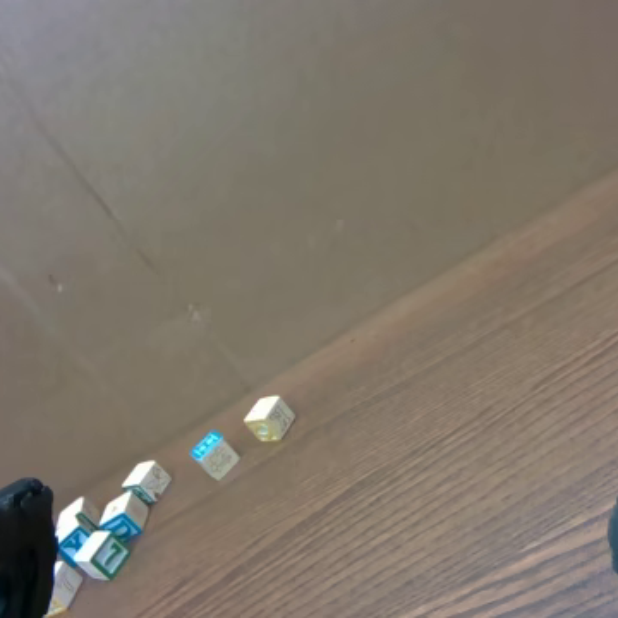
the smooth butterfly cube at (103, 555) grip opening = 1.5in.
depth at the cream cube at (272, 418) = 20.6in.
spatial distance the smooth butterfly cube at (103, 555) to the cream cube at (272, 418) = 7.4in.
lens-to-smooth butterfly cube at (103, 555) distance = 19.3in.
